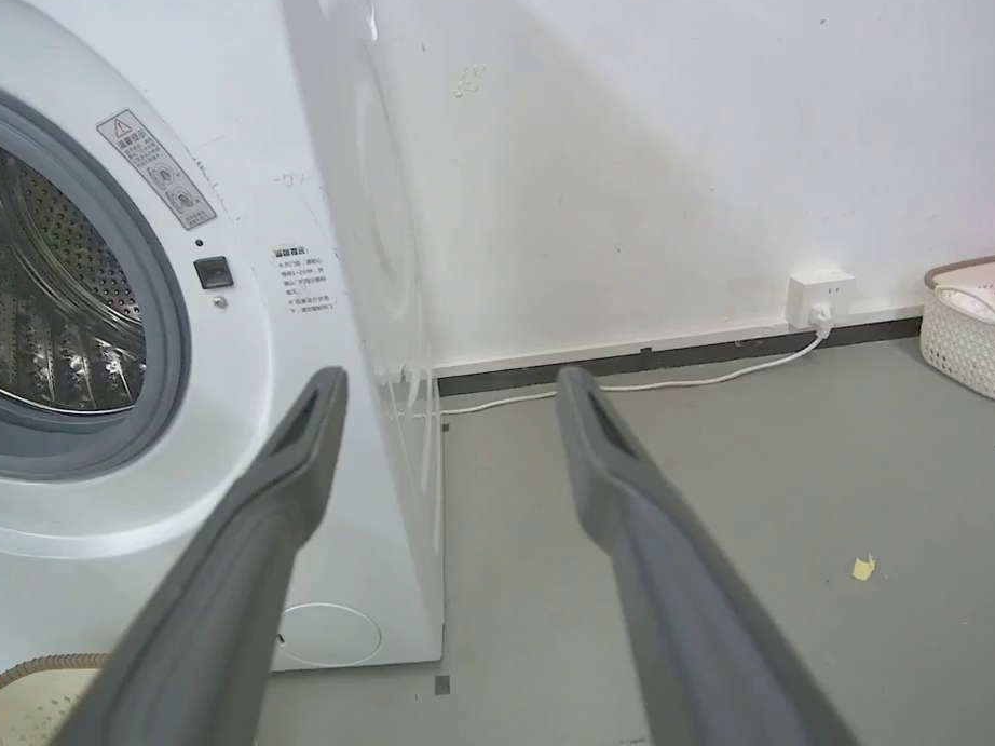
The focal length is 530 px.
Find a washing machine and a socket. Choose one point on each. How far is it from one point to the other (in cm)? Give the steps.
Washing machine: pixel (78, 172), depth ≈ 33.7 cm
Socket: pixel (821, 285), depth ≈ 87.9 cm
Difference in the image plane ≈ 88.3 cm
Depth difference = 87.9 - 33.7 = 54.2 cm
Total distance = √(difference in the image plane² + depth difference²) = √(88.3² + 54.2²) = 103.6 cm
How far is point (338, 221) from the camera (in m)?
0.341
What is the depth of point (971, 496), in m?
0.651
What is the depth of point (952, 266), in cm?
87.9
